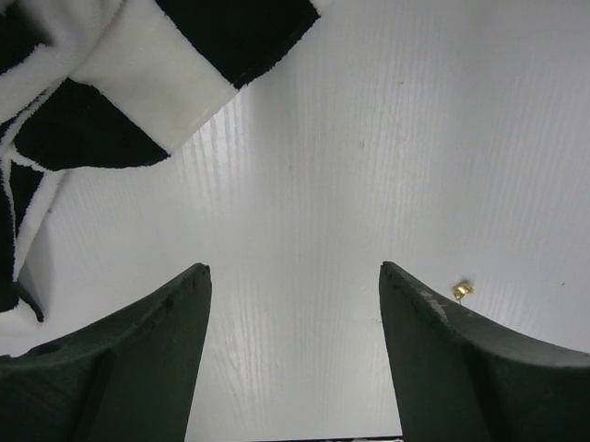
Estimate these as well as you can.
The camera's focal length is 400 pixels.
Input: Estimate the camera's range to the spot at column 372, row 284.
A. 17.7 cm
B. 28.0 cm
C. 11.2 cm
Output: B. 28.0 cm
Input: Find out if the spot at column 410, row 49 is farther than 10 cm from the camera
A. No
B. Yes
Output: B. Yes
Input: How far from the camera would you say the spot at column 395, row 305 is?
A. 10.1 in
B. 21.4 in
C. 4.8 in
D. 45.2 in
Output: C. 4.8 in
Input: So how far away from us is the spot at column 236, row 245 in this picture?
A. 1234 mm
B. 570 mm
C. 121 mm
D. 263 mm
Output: D. 263 mm
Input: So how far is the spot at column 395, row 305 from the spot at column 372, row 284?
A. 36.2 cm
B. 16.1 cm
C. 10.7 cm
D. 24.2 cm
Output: B. 16.1 cm
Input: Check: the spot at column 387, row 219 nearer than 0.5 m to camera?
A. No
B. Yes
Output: B. Yes
